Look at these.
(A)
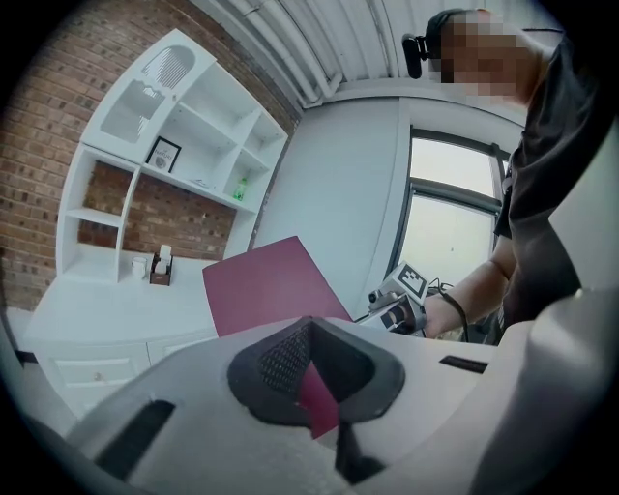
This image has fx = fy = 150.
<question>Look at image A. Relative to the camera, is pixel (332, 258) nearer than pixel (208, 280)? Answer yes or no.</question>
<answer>No</answer>
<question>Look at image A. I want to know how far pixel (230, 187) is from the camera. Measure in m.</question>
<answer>0.935 m</answer>
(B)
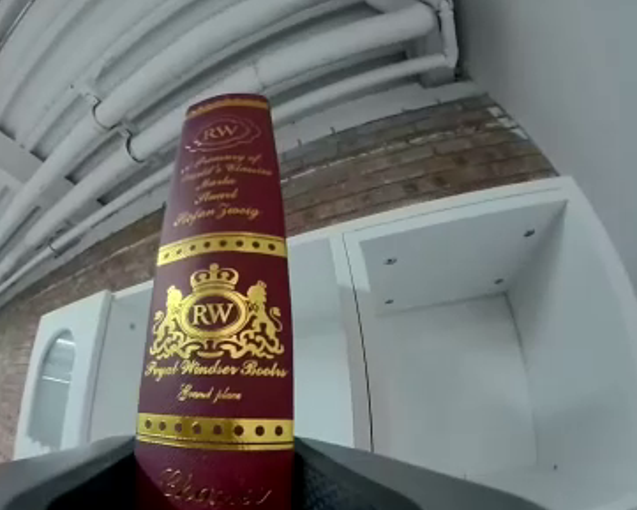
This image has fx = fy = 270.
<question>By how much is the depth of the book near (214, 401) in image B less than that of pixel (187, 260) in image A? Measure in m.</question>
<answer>0.787 m</answer>
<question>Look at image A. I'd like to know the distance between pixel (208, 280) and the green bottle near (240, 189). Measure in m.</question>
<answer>0.976 m</answer>
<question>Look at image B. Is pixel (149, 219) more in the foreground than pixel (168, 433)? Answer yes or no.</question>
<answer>No</answer>
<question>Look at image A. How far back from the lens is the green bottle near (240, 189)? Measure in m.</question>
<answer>0.981 m</answer>
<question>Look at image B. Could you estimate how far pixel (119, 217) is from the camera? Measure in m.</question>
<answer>1.087 m</answer>
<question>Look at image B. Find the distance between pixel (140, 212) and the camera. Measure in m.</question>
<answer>1.062 m</answer>
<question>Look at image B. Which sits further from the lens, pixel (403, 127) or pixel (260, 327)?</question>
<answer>Pixel (403, 127)</answer>
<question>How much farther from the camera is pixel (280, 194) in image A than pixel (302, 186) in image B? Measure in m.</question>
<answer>0.464 m</answer>
